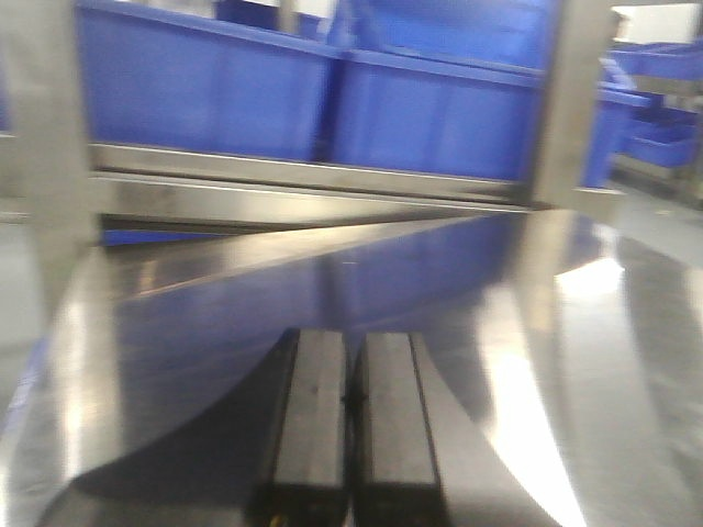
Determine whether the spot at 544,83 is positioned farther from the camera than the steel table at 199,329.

Yes.

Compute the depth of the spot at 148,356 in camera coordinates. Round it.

It's about 39 centimeters away.

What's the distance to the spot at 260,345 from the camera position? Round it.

It's 41 centimeters away.

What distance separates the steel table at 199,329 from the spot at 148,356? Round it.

It's about 5 centimeters.

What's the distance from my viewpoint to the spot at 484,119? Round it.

About 77 centimeters from the camera.

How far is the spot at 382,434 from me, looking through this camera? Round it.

The spot at 382,434 sits about 8 centimeters away.

